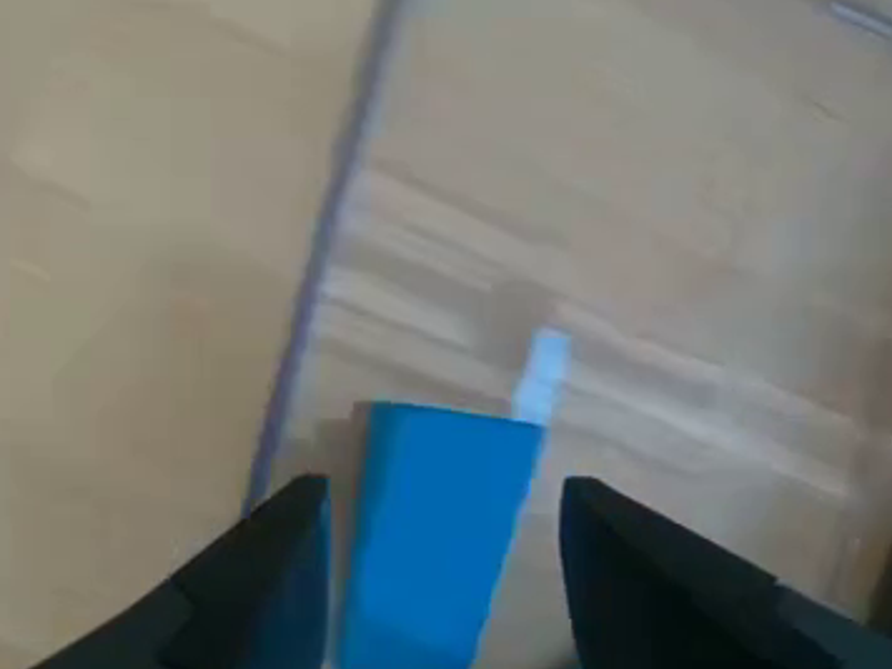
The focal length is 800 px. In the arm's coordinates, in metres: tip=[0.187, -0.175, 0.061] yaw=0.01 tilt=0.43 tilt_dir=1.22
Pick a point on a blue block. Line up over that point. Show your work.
Blue block: pixel (447, 474)
Going straight down, the gripper lands at: (389, 496)
Offset right in the image ~ 0.010 m
Offset up in the image ~ 0.004 m
Image right, in the arm's axes = (cos(yaw), sin(yaw)) = (cos(0.01), sin(0.01)) = (1.000, 0.010)
Image up, in the arm's axes = (-sin(yaw), cos(yaw)) = (-0.010, 1.000)
Move = offset right * image right + offset up * image up = 0.010 * (1.000, 0.010) + 0.004 * (-0.010, 1.000) = (0.010, 0.004) m
Goal = tip + move = (0.187, -0.175) + (0.010, 0.004) = (0.197, -0.171) m
Distance to move = sqrt(0.010**2 + 0.004**2) = 0.011 m
Lined up already (within 0.02 m)? 0.011 < 0.02, so yes
